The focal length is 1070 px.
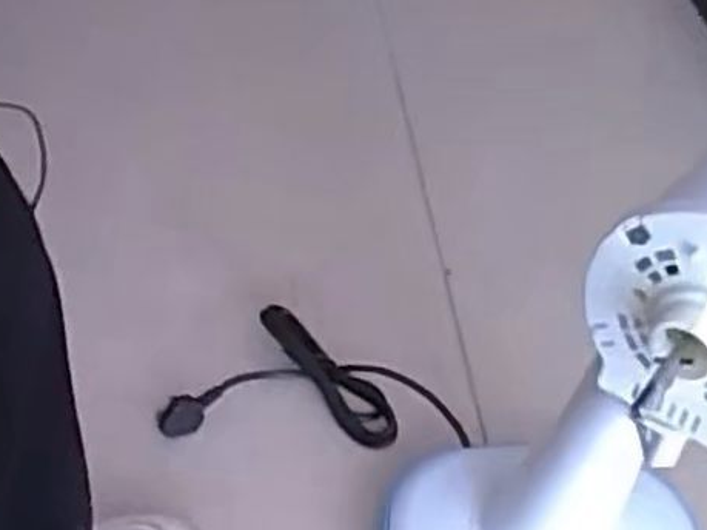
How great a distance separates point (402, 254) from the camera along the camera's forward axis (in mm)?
1027

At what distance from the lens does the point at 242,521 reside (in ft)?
2.820

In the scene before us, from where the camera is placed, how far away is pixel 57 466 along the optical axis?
510 millimetres

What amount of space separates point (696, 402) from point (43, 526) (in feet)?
1.042

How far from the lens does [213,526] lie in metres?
0.859

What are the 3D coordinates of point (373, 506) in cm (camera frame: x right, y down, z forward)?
(1.8, 19.0, 85.5)

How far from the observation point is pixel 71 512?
0.524 metres

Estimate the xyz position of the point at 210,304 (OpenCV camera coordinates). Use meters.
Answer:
(-0.133, 0.036, 1.027)

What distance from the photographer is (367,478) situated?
874 millimetres

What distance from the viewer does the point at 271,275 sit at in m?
1.021

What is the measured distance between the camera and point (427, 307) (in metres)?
0.990

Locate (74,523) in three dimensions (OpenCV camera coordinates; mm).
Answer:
(-131, 122, 526)

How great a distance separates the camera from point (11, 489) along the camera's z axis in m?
0.516
